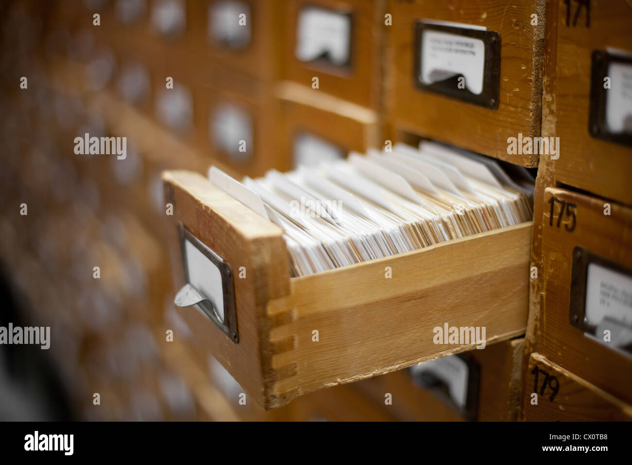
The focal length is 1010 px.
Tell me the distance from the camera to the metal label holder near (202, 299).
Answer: Looks like 56.6 cm.
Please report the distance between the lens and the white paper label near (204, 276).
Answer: It's 57.0 cm away.
